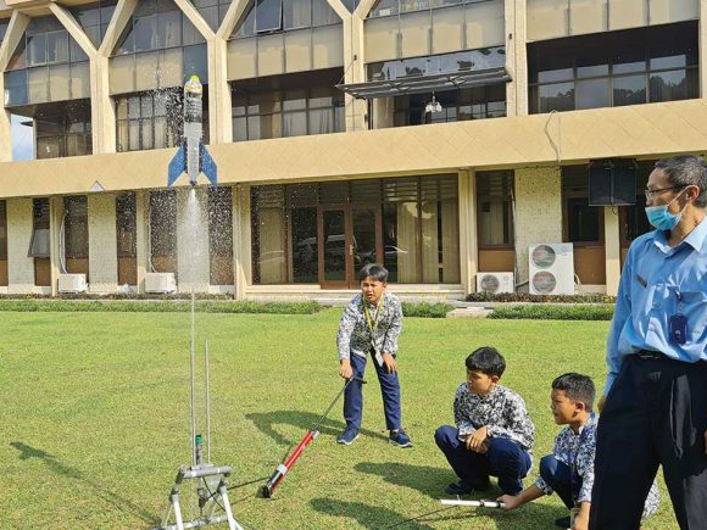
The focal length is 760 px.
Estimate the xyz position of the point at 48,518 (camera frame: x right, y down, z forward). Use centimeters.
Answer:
(-189, 157, 459)

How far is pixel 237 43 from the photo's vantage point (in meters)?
24.2

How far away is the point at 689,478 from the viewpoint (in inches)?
123

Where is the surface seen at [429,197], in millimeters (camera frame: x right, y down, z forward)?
(2245, -1984, 22523)

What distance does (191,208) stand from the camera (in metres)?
4.92

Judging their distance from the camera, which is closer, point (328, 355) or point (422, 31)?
point (328, 355)

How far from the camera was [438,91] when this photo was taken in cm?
2284

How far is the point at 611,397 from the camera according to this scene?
335 centimetres

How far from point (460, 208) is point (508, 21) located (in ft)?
17.2

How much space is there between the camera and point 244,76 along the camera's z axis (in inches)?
947

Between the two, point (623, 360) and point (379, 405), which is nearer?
point (623, 360)

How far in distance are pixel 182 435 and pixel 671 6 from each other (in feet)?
59.6

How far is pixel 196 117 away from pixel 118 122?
23805 millimetres

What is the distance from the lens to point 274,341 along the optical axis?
42.2 feet

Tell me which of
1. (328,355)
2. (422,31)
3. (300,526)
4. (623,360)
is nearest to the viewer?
(623,360)

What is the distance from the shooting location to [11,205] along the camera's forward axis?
89.8 ft

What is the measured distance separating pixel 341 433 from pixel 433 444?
0.81 meters

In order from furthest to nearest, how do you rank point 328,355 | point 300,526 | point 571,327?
point 571,327 > point 328,355 > point 300,526

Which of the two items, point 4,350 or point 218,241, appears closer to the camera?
point 4,350

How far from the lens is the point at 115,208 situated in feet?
84.6

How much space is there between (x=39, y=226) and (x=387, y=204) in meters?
13.2

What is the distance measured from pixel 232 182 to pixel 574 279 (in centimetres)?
1020

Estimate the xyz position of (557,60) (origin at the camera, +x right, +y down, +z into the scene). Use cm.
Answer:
(596, -599, 2248)
